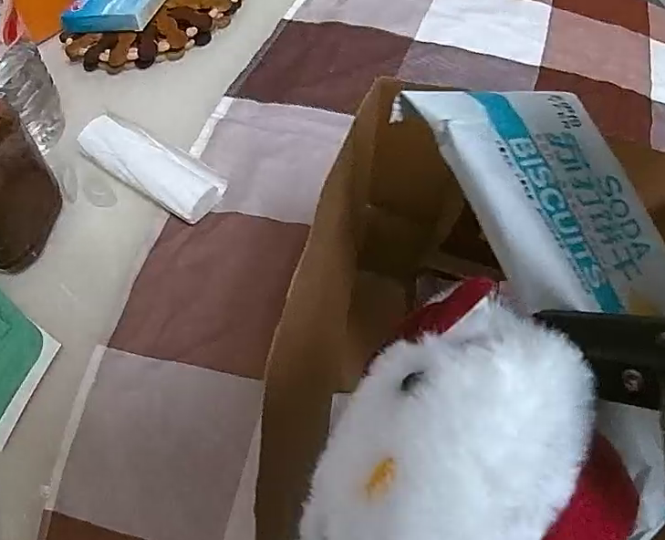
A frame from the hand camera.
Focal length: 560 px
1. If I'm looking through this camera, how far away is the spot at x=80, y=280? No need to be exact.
14 in
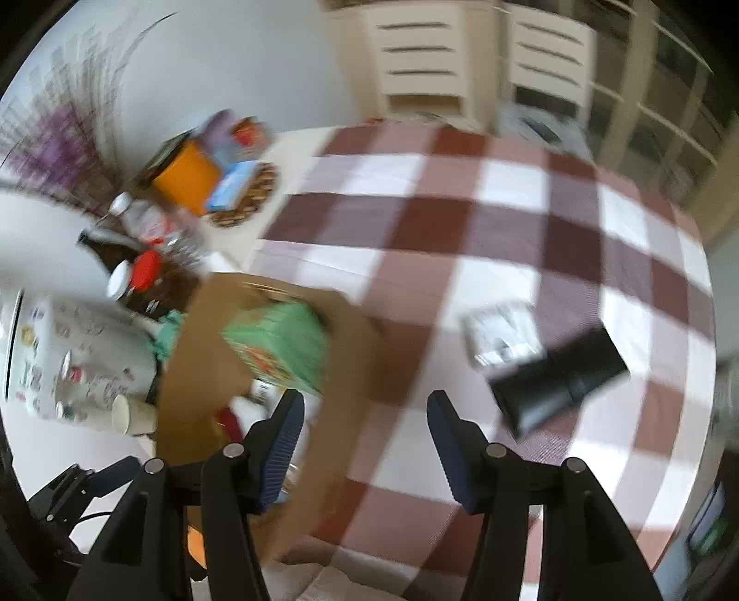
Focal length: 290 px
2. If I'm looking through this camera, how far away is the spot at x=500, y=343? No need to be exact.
11 in
